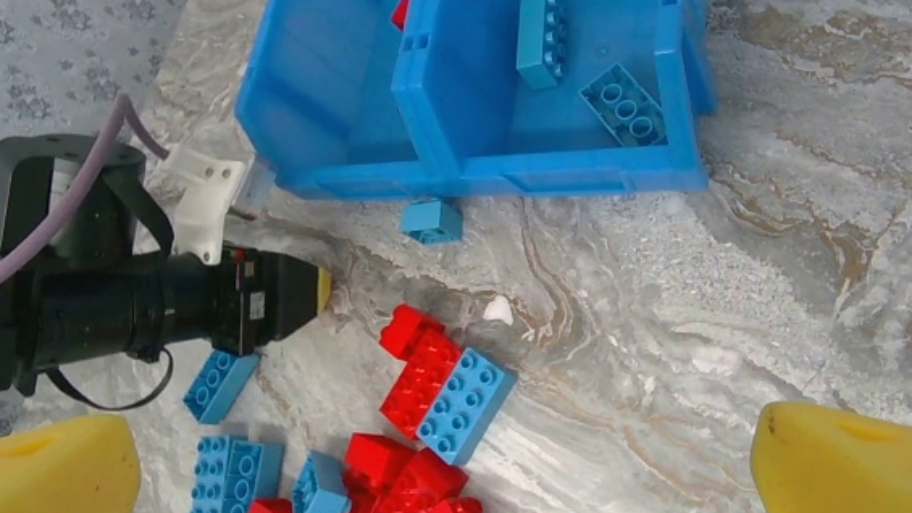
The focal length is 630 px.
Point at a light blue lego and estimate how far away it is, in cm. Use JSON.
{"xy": [476, 387], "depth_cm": 38.1}
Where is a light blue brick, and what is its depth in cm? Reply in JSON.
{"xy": [318, 492], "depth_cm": 36.9}
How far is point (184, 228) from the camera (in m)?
0.414
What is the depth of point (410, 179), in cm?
41.7
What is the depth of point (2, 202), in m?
0.308
